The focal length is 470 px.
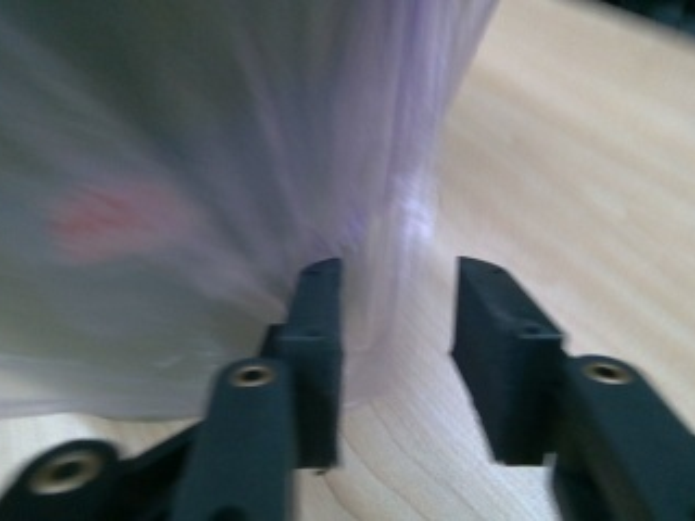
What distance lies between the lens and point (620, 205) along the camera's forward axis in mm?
232

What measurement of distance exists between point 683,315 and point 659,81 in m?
0.187

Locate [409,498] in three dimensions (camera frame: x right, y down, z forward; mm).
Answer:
(20, 78, 154)

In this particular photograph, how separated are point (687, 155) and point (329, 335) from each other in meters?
0.269

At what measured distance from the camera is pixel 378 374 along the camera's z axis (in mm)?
183

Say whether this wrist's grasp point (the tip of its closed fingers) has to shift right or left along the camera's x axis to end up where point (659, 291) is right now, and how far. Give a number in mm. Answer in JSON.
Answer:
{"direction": "right", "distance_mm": 123}

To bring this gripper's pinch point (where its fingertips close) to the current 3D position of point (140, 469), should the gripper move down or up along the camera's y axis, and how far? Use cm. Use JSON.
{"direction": "down", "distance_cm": 2.0}

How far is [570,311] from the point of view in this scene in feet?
0.640

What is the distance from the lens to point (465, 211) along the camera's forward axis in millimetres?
236

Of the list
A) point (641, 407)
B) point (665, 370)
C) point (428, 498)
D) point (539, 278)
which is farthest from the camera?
point (539, 278)

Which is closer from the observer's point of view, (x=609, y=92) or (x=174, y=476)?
(x=174, y=476)

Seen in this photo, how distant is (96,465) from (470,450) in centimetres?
13.4

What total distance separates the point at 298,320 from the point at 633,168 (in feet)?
0.792

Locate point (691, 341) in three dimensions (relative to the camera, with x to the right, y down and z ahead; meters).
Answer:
(0.137, 0.032, 0.183)

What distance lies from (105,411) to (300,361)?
0.139m

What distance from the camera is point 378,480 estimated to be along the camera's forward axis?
0.519 ft

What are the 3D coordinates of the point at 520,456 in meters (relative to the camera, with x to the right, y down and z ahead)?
(0.029, 0.033, 0.078)

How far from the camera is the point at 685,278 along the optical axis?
7.97 inches

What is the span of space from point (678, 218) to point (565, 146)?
0.070 meters

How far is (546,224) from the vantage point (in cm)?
22.7

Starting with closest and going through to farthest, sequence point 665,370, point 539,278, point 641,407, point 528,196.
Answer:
point 641,407, point 665,370, point 539,278, point 528,196

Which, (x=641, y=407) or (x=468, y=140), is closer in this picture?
(x=641, y=407)

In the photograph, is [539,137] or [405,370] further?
[539,137]

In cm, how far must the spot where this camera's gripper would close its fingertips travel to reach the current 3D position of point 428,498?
8.4

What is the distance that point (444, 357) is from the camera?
0.610 ft

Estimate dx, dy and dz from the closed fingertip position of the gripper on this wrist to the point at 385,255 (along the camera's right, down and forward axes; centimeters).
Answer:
(0.6, -0.9, 10.6)

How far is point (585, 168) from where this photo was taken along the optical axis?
0.825 feet
